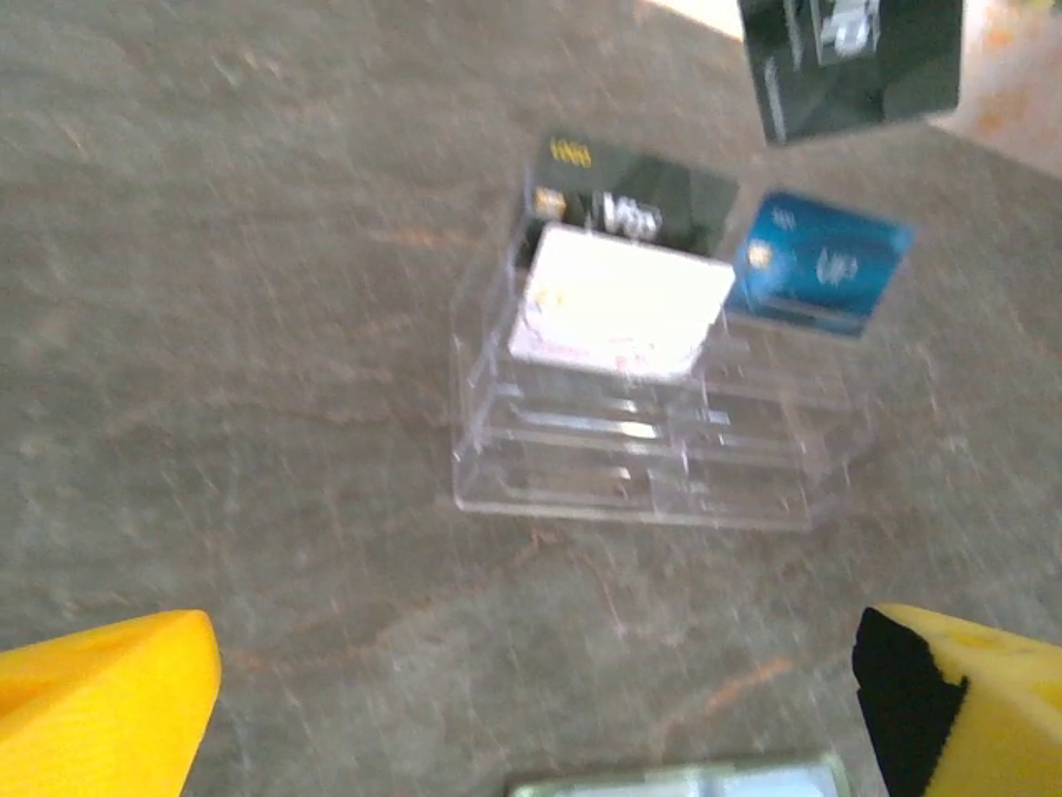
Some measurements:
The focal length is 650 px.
the blue card located at [817, 264] grip opening ... 5.4 cm
closer one (the black card located at [838, 65], the blue card located at [817, 264]) ... the black card
direct distance the black card located at [838, 65]–the blue card located at [817, 264] ... 11.8 cm
